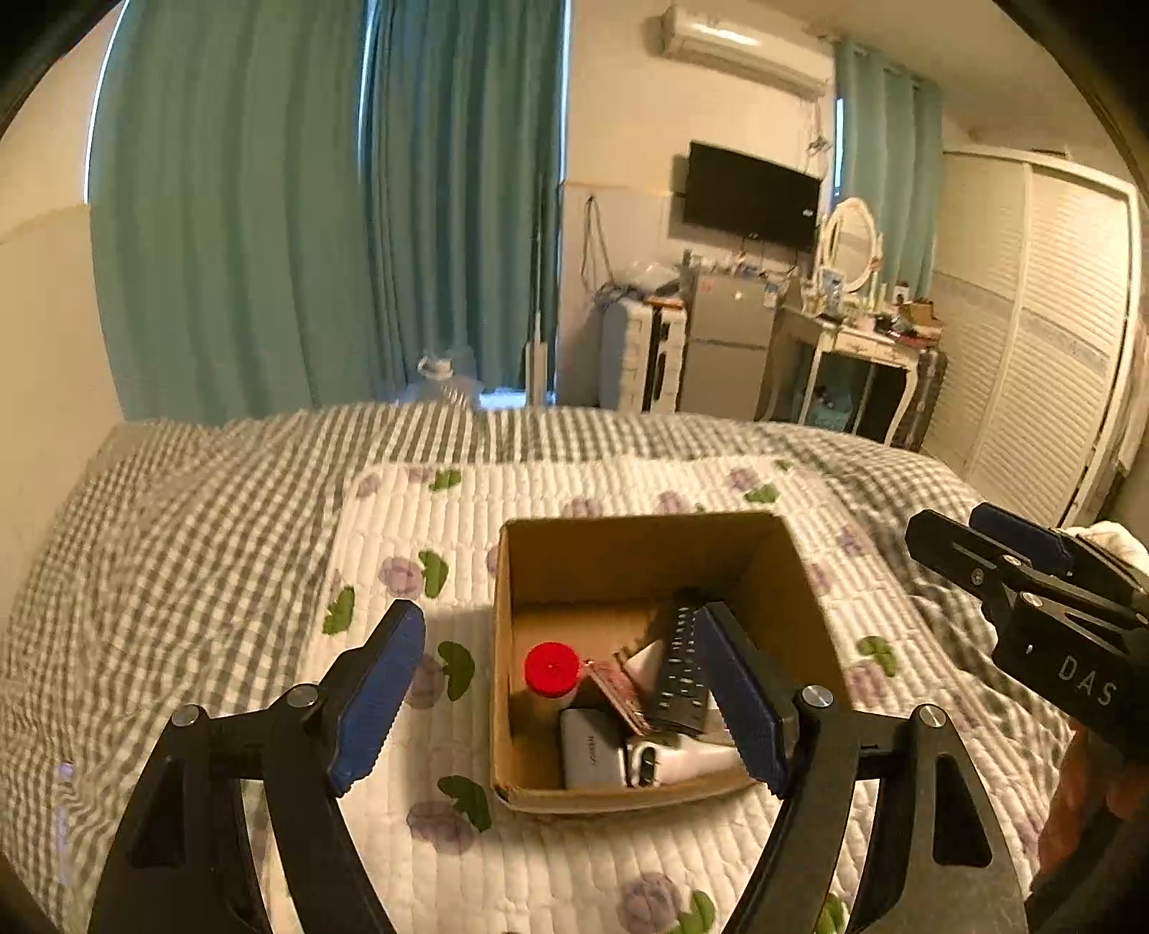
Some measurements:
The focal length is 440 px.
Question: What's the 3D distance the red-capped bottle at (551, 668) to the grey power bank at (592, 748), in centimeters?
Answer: 6.2 cm

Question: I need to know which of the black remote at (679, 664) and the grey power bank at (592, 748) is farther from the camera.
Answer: The black remote

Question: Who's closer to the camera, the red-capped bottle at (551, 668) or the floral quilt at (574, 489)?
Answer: The red-capped bottle

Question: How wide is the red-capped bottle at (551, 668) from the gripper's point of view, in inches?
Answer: 1.5 in

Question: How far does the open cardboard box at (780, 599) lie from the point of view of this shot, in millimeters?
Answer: 308 mm

